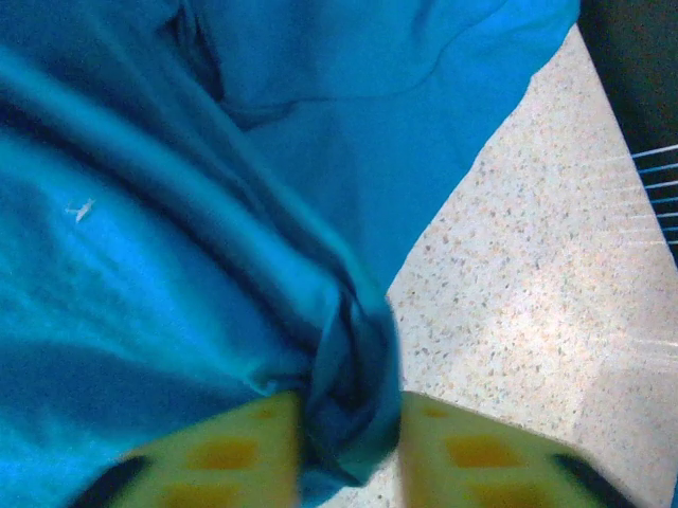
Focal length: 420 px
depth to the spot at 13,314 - 9.2 cm.
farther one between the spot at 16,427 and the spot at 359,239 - The spot at 359,239.
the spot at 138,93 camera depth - 10.3 cm.
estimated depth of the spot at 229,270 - 10.7 cm.
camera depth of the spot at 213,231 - 10.4 cm.
